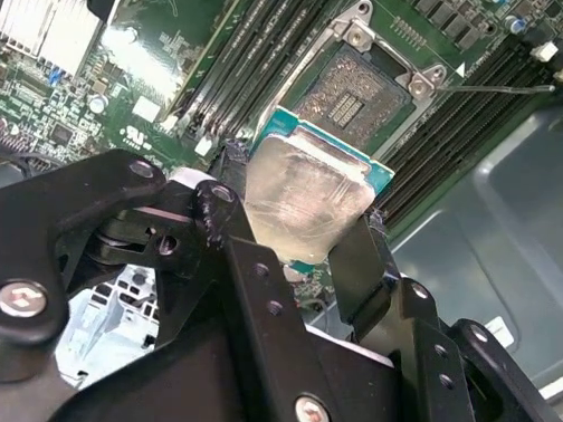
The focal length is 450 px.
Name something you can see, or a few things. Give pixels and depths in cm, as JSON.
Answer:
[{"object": "cpu", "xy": [306, 197], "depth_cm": 14.4}, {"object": "thin metal lever", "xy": [496, 90], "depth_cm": 25.5}]

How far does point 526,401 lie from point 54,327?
95 millimetres

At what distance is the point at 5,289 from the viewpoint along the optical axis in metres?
0.059

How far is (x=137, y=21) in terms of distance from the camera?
0.234m

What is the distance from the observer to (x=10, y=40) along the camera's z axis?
0.236 meters

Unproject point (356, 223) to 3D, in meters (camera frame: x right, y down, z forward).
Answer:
(0.025, 0.004, 0.151)

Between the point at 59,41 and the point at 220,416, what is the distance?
9.20 inches

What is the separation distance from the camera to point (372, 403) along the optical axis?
79 millimetres

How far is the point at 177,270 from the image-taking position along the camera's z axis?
10.7 centimetres

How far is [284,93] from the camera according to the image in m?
0.254

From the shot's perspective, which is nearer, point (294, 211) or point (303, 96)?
point (294, 211)

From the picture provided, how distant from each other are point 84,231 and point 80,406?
3.9 centimetres

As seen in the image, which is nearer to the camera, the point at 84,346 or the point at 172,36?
the point at 172,36

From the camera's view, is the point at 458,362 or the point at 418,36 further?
the point at 418,36

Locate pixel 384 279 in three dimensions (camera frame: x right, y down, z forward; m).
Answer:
(0.029, 0.020, 0.126)

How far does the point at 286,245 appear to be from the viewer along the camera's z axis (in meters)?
0.155

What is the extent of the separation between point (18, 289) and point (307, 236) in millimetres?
104

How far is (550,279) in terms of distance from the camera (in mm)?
204
